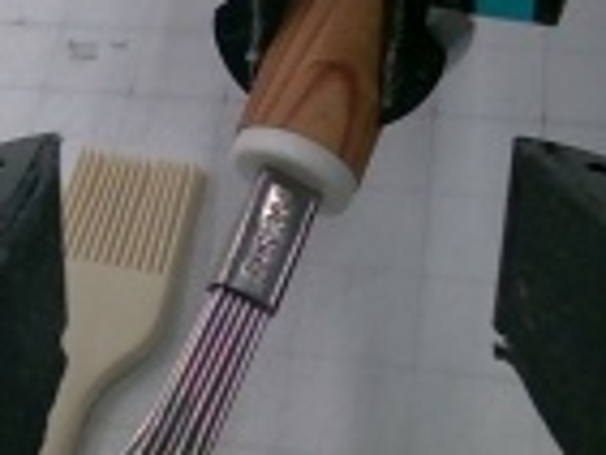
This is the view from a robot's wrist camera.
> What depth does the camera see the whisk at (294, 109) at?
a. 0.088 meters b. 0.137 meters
b
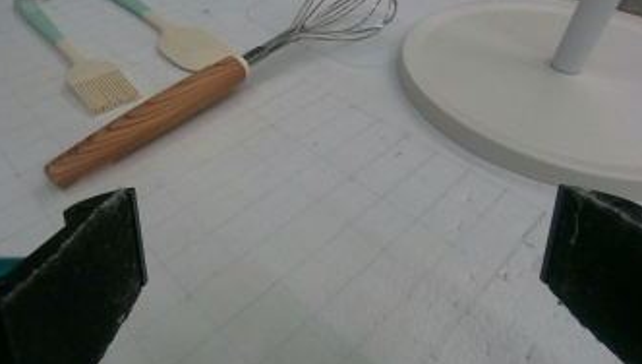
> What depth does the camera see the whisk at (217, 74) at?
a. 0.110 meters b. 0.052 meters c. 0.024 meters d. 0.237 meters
d
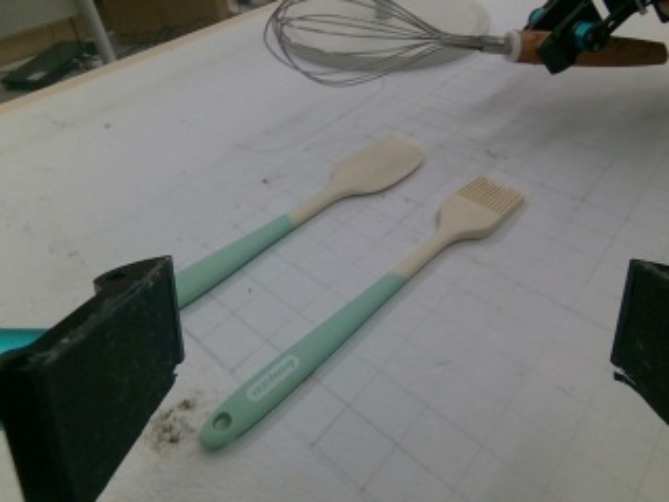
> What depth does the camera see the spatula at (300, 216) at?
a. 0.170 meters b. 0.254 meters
b
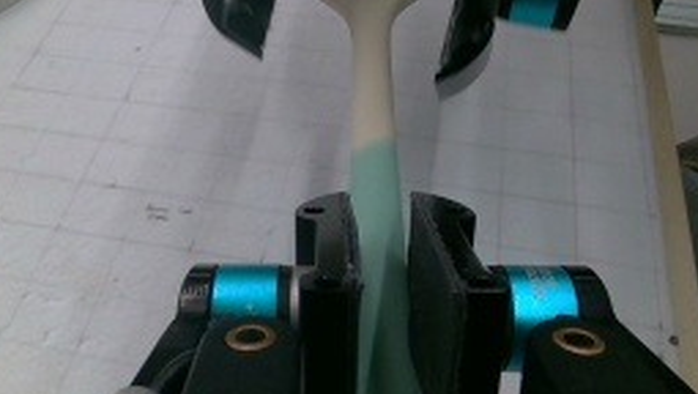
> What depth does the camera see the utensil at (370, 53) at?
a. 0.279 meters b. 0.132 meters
b
